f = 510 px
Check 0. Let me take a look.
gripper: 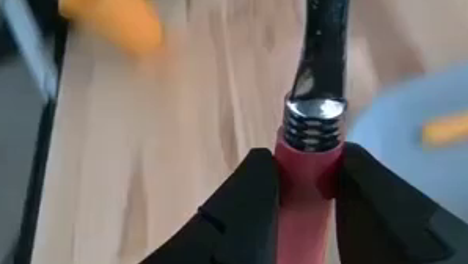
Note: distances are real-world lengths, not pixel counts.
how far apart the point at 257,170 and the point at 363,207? 2.0 cm
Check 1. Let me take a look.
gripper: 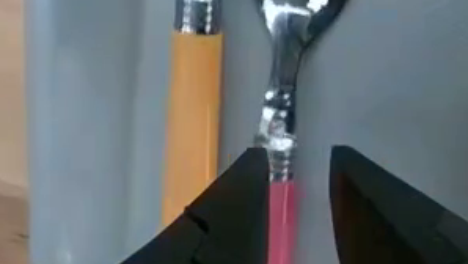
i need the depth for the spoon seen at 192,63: 12.1 cm
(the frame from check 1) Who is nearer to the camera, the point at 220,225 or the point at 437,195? the point at 220,225
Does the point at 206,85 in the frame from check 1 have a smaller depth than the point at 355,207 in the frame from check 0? no
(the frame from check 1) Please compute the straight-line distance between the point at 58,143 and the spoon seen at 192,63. 4.5 cm
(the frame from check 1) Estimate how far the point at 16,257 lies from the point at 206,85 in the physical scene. 12.3 cm
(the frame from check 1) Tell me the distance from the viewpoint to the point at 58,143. 13.8 cm
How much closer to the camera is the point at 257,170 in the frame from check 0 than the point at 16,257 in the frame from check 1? 11.1 cm
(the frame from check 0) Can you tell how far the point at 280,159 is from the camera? 9.7 cm
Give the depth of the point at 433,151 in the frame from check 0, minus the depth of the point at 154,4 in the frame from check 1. 23.6 cm
